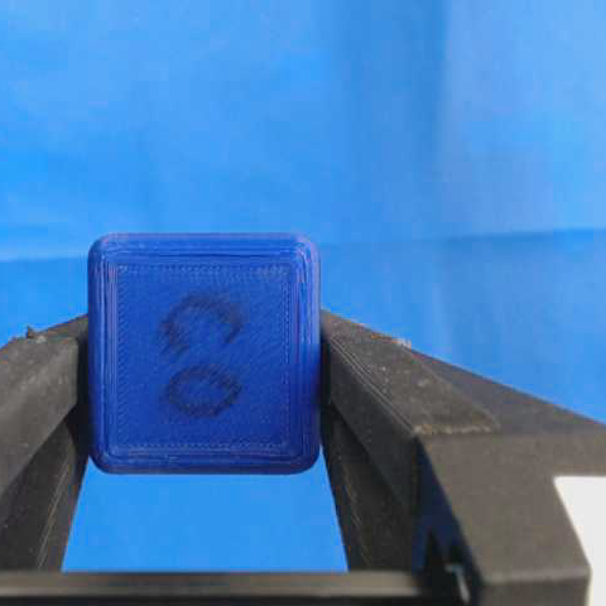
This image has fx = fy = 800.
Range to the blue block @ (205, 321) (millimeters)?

134 millimeters

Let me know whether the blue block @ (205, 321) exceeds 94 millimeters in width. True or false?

False

